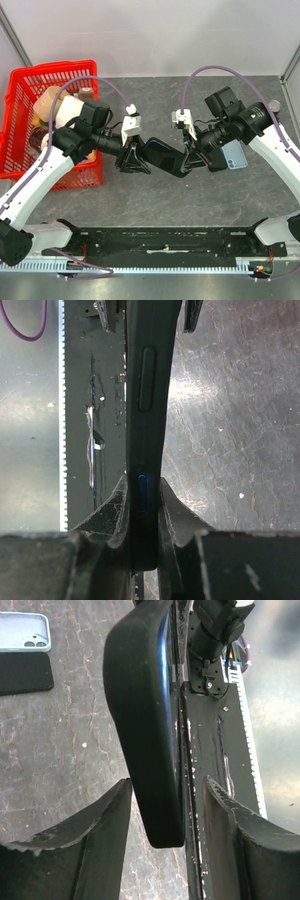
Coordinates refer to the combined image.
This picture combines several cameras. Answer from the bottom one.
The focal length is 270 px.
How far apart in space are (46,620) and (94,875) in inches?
20.16

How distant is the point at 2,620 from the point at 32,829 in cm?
34.8

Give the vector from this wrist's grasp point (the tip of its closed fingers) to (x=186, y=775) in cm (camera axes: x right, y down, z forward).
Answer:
(5.2, 2.3, 29.8)

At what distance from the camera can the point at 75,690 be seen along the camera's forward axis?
45.3 cm

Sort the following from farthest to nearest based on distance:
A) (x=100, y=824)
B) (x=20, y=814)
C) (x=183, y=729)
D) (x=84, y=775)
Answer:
(x=183, y=729)
(x=84, y=775)
(x=20, y=814)
(x=100, y=824)

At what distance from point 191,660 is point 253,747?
0.664 ft

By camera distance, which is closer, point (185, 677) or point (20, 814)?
point (20, 814)

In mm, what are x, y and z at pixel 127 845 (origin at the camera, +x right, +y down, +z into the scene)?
(-31, 135, 386)

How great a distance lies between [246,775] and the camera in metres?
0.462

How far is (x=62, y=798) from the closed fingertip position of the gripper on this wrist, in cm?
27.9

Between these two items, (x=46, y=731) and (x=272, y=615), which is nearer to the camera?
(x=46, y=731)

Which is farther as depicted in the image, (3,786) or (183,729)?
(183,729)

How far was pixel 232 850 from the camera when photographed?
7.1 centimetres

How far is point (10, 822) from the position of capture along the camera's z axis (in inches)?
14.41

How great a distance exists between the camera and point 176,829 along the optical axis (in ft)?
0.288

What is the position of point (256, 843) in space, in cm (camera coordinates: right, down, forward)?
(2.5, 2.1, 6.0)

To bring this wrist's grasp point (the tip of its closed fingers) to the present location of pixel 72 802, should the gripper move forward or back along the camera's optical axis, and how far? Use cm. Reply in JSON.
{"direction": "forward", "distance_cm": 24.2}

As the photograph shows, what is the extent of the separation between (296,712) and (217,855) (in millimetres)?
540

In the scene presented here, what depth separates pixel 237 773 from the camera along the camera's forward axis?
18.10 inches

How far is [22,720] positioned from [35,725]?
0.068 feet

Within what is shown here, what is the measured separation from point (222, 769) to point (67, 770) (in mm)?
250

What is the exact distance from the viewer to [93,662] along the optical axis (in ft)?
1.573

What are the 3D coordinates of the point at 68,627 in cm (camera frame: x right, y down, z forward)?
(-14.5, -22.1, 49.4)

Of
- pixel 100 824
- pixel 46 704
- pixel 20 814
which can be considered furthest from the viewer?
pixel 46 704

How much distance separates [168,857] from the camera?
391 millimetres

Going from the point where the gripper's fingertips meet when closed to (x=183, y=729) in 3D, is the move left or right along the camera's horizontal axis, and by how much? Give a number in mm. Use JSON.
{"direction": "right", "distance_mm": 50}

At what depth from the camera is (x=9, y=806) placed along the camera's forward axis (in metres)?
0.372
